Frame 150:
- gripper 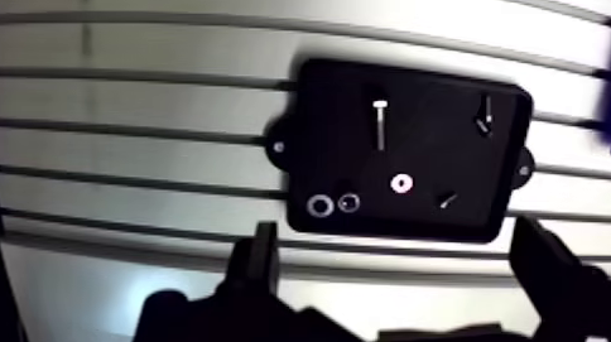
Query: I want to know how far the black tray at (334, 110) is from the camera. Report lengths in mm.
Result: roughly 393mm
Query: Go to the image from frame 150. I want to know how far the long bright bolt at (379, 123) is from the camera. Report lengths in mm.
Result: roughly 387mm
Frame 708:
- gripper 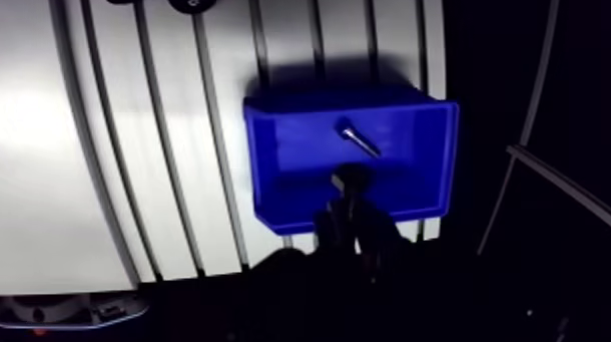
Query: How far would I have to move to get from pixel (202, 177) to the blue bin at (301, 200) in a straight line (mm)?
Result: roughly 97mm
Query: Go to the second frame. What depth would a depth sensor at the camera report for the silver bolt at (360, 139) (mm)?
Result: roughly 353mm
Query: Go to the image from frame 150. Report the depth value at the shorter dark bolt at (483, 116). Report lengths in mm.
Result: roughly 391mm
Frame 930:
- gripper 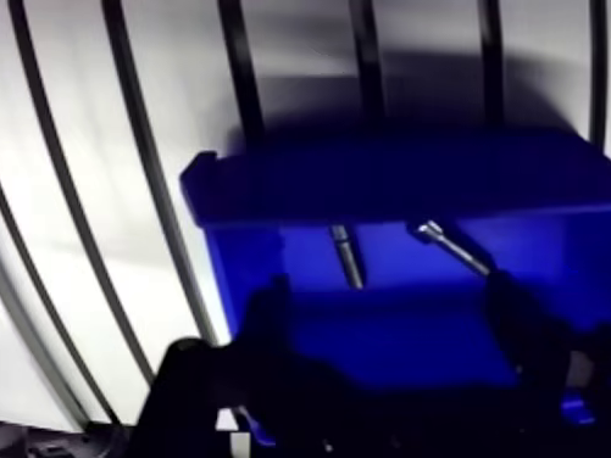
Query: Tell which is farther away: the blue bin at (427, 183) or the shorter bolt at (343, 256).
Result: the shorter bolt
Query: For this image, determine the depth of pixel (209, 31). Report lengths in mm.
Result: roughly 172mm
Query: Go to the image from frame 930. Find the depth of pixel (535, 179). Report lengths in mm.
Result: roughly 132mm
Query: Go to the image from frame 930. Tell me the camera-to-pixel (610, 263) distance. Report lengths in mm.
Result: roughly 155mm
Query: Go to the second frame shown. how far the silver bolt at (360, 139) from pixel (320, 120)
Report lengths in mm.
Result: roughly 41mm
